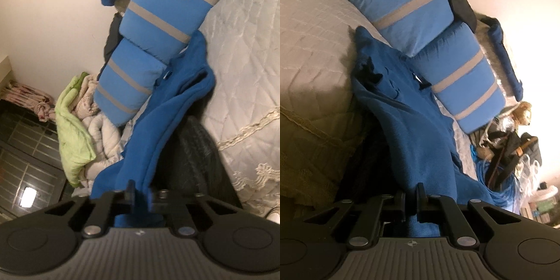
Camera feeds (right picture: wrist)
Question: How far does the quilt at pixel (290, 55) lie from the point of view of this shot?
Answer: About 200 mm.

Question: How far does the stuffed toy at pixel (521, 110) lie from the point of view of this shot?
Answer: About 1140 mm.

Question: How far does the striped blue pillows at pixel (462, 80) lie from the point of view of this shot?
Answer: About 755 mm.

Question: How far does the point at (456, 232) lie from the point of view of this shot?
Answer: About 64 mm.

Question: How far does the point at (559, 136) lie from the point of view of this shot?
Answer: About 1572 mm.

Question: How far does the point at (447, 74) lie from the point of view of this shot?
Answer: About 721 mm.

